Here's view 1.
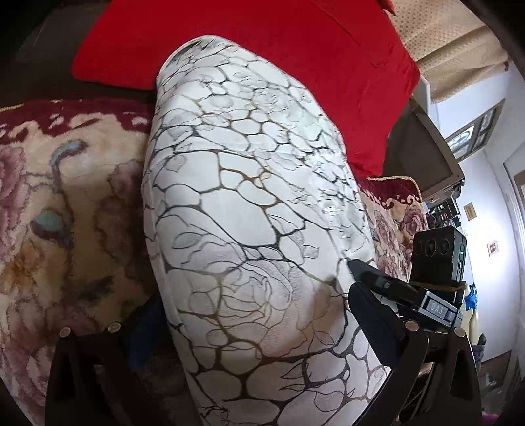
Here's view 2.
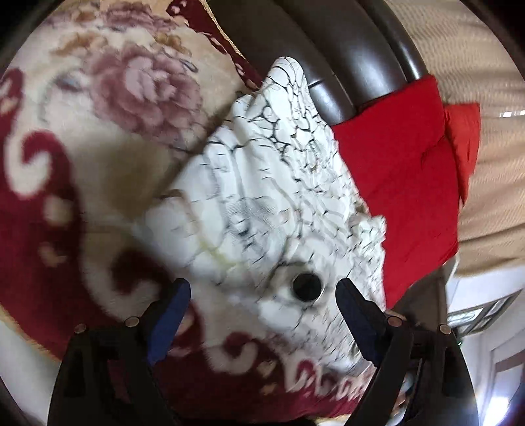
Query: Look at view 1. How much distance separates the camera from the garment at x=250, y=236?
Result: 4.3in
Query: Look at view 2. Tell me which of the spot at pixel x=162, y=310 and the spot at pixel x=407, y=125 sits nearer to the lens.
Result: The spot at pixel x=162, y=310
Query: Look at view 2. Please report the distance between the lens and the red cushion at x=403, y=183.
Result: 17.8in
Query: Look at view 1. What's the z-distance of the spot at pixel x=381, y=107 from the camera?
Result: 17.6in
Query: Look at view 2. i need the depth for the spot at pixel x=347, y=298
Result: 3.7in
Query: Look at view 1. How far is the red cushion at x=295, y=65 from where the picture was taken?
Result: 11.1in
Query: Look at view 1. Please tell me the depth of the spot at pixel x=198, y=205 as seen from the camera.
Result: 3.9in
